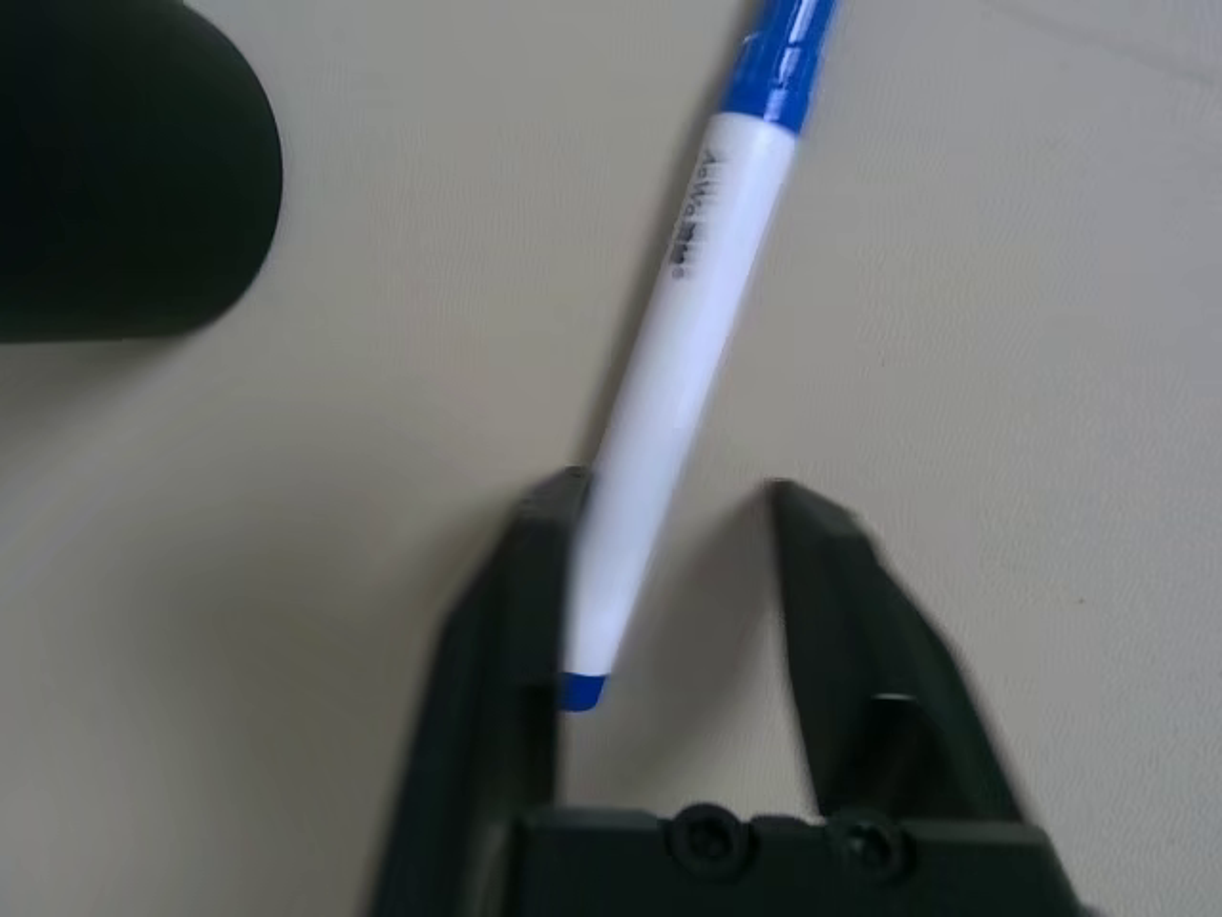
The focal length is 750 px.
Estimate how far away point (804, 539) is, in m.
0.106
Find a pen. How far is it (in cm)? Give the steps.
Position in the image: (680, 344)
Edge pixels: (639, 335), (718, 362)
Size in the image = √((718 - 639)² + (362 - 335)²) = 83 px
Real size ≈ 1.4 cm
Distance from the camera = focal length · real size / size in the image = 750 · 1.4 / 83 = 12.7 cm
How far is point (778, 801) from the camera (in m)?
0.146
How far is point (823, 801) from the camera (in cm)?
9.0
